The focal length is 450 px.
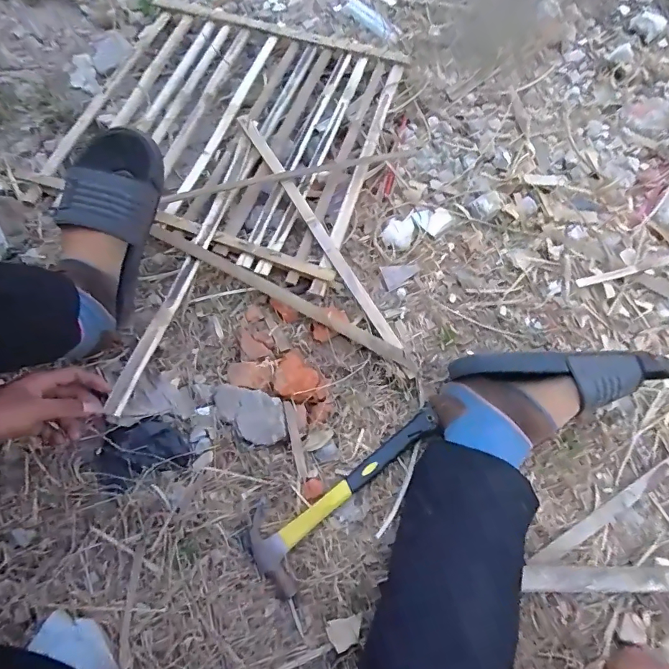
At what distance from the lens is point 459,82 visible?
2.748 feet

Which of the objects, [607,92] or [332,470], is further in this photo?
[607,92]

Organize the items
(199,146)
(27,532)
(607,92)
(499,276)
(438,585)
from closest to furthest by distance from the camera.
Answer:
(438,585), (27,532), (499,276), (199,146), (607,92)

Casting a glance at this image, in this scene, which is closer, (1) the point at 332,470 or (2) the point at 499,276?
(1) the point at 332,470

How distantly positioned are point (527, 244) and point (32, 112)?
0.846 m

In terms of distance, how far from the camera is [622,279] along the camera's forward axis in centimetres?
67.8

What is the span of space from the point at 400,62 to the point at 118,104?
0.499 m

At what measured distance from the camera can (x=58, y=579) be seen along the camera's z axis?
47.5cm

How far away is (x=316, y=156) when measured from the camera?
0.734m

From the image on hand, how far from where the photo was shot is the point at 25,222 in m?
0.649

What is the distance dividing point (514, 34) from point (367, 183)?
45.6cm

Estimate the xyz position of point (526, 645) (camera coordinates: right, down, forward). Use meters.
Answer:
(0.201, 0.325, 0.467)

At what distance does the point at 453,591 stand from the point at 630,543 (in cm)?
25.4

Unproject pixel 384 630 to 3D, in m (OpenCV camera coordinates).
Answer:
(0.047, 0.275, 0.415)

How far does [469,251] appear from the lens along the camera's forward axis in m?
0.708

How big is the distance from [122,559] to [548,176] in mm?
837

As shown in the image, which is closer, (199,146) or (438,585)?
(438,585)

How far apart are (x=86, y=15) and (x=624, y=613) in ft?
4.155

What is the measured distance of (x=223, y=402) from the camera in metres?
0.561

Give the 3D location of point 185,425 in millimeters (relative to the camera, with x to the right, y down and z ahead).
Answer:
(-184, 113, 551)

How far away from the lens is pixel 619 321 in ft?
2.185

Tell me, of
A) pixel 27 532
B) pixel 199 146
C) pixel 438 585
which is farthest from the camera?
pixel 199 146

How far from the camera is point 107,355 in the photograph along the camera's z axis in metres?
0.577
